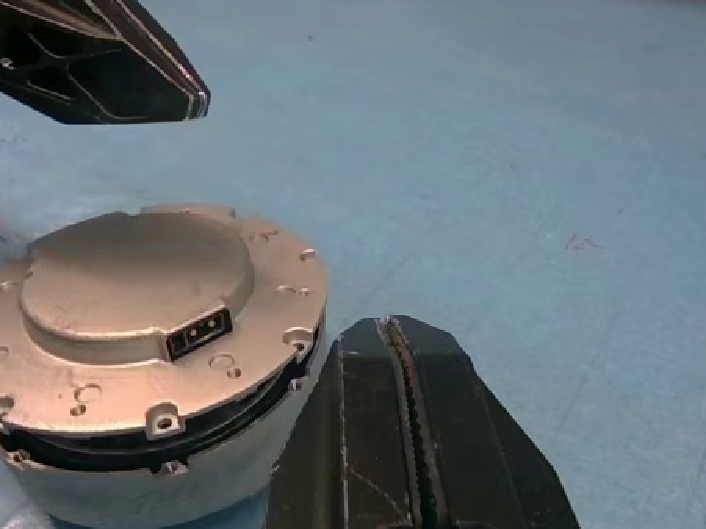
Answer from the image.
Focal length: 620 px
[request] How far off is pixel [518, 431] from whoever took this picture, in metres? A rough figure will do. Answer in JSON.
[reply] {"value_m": 0.07}
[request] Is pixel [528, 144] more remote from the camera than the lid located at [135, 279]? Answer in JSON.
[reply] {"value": true}
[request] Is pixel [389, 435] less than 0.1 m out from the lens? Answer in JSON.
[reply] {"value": true}
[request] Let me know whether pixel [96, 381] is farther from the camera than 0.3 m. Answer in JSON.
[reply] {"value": false}
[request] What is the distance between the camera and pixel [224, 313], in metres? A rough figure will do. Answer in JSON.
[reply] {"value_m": 0.14}
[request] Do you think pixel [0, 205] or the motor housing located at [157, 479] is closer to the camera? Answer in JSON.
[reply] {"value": "motor housing located at [157, 479]"}
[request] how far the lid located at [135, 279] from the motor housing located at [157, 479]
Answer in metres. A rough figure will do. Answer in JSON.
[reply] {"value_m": 0.05}
